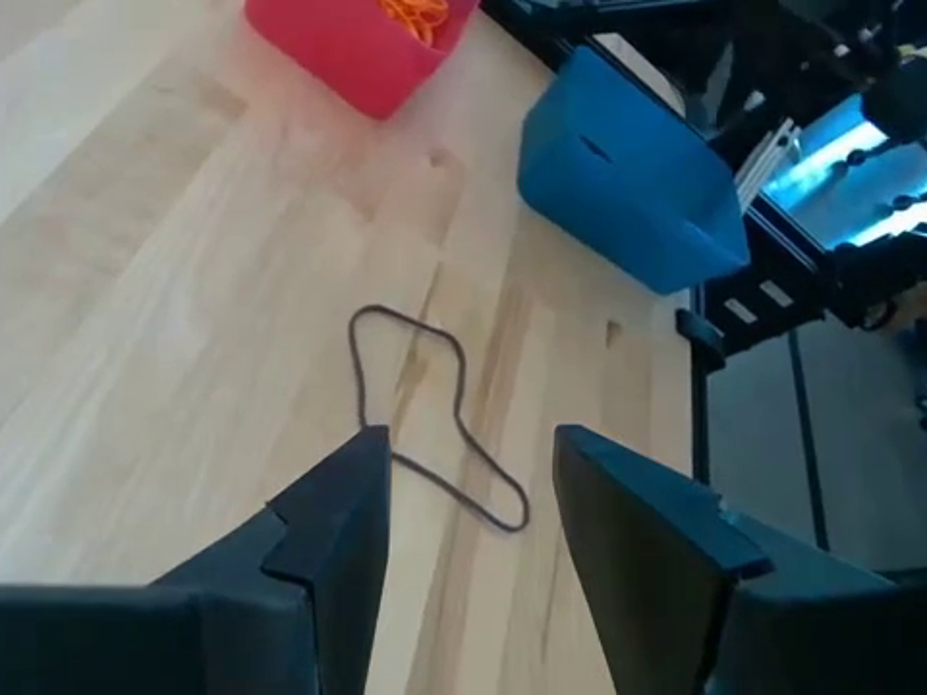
Gripper-to-shallow red plastic basket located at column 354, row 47 alignment offset, please.
a) right 1.8 inches, down 4.0 inches b) left 1.8 inches, down 4.0 inches c) right 1.8 inches, up 4.0 inches d) left 1.8 inches, up 4.0 inches
Answer: d
Could you estimate how far the shallow red plastic basket is from the camera?
a) 50.9 inches b) 14.6 inches c) 33.6 inches d) 22.1 inches
Answer: b
